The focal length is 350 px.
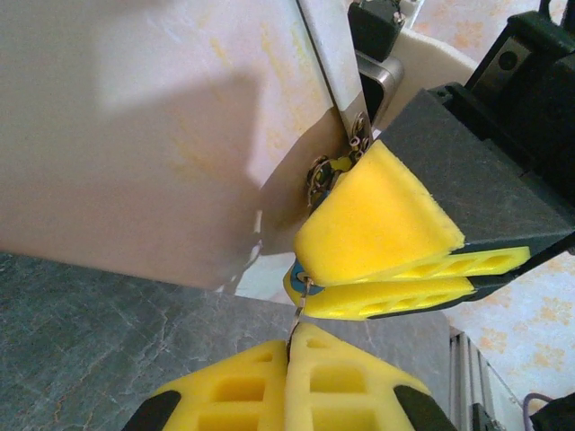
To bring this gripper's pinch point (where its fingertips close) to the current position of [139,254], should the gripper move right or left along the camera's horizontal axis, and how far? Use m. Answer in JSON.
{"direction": "left", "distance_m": 0.034}

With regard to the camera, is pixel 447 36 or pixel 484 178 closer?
pixel 484 178

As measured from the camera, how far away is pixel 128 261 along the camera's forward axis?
3.12 inches

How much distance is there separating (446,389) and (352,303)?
46.7cm

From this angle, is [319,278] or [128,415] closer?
[319,278]

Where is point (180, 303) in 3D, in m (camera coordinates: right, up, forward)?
(-0.071, -0.060, 0.243)

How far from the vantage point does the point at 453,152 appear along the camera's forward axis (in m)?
0.096

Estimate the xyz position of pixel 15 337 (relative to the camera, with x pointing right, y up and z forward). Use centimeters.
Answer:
(-12.4, -5.6, 16.3)

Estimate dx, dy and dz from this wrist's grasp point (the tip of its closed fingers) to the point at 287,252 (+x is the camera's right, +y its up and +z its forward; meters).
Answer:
(0.000, 0.020, 0.052)

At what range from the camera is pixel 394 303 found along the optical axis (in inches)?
4.76

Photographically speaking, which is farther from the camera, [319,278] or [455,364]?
[455,364]

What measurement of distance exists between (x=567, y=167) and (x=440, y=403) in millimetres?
437

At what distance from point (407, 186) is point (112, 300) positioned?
0.188m

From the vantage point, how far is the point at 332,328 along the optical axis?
36.6 centimetres

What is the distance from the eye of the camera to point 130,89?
0.191ft

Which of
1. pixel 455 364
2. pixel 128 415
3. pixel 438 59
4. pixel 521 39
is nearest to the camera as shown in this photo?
pixel 521 39

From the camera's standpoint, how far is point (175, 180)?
7.6 cm

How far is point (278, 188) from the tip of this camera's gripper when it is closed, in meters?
0.047

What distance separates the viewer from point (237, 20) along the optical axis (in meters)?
0.067

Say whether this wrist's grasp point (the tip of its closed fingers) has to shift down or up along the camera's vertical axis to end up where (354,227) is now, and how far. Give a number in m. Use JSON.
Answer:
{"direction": "up", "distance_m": 0.032}

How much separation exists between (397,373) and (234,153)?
6.0 centimetres

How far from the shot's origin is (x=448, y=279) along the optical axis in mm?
118

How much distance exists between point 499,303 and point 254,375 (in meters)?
0.750

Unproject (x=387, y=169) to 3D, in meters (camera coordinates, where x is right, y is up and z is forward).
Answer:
(0.026, 0.012, 0.089)

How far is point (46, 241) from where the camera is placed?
0.061 meters

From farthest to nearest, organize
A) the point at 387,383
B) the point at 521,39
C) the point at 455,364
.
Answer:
the point at 455,364
the point at 521,39
the point at 387,383

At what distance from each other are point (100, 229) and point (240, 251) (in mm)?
54
